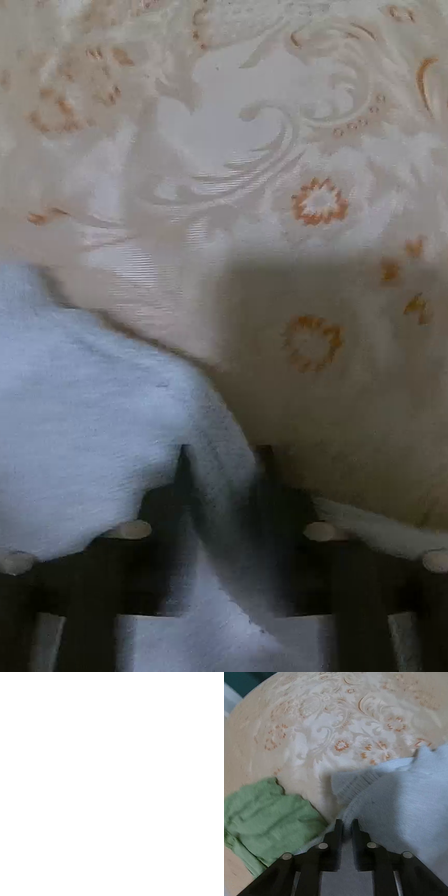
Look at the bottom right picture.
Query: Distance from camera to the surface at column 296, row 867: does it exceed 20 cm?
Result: no
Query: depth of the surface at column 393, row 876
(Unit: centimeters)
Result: 4.8
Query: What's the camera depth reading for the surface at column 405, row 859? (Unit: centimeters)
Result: 5.8
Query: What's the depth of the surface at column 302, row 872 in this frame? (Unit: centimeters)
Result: 5.4
